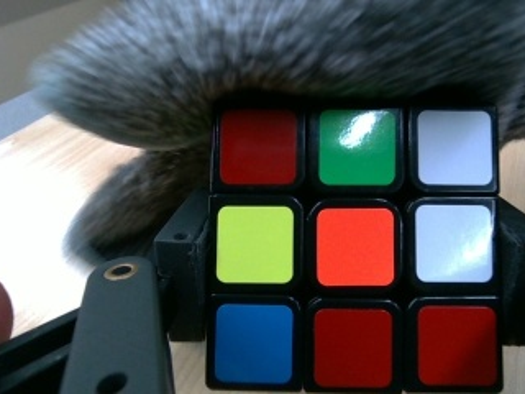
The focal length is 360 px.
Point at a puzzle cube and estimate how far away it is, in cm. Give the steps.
Location: (356, 247)
Endpoints: (214, 247), (496, 247)
Apparent size = 496 - 214 = 282 px
Physical size ≈ 6.2 cm
Depth = focal length · physical size / apparent size = 360 · 6.2 / 282 = 7.9 cm
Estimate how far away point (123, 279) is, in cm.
6.9
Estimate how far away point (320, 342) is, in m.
0.077
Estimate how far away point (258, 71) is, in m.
0.088
